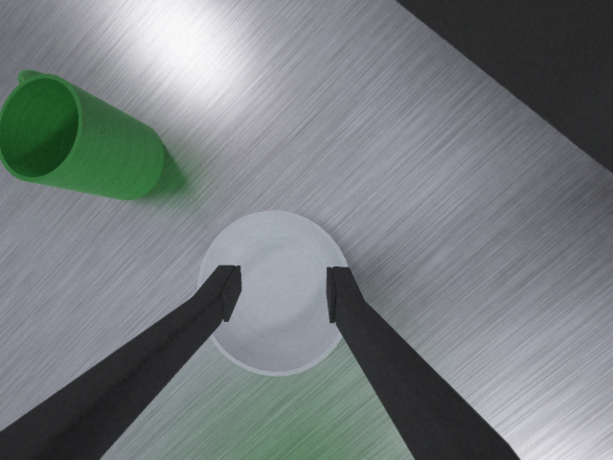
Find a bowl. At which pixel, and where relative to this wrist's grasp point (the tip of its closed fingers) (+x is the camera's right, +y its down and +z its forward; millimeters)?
[276, 292], offset (-12, 25, 86)

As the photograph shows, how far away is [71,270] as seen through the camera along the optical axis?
276mm

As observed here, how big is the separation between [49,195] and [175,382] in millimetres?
215

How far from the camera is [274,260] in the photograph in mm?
230

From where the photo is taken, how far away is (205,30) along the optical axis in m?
0.26

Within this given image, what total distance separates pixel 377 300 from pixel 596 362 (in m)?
0.14

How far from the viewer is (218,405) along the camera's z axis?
0.24m

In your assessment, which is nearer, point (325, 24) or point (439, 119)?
point (439, 119)

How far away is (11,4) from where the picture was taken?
0.31 metres

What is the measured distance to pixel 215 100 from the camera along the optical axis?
255 millimetres

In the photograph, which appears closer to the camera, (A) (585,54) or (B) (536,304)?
(B) (536,304)

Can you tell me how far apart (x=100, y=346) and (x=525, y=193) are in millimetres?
358

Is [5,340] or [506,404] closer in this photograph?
[506,404]

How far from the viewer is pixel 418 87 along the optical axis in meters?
0.22

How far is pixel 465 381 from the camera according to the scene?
20.0cm

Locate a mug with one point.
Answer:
(98, 150)

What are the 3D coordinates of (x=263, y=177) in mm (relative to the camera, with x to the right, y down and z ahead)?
(-34, -42, 241)

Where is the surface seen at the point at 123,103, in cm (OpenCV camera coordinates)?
(-16.9, -11.7, 27.5)

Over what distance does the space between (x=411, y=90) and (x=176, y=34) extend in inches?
8.32
